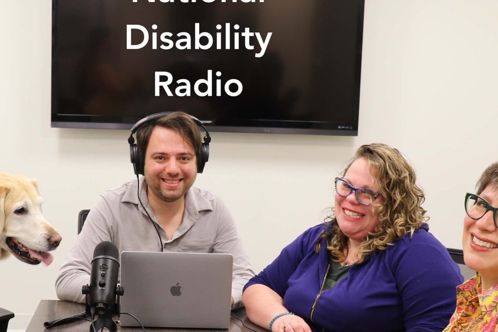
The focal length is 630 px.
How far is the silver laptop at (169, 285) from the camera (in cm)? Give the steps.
Edges: (120, 297), (232, 296)
Actual size ≈ 31.5 cm
Size in pixels = √((232 − 120)² + (297 − 296)²) = 112 px
Depth = focal length × actual size / size in pixels = 630 × 31.5 / 112 = 177.2 cm
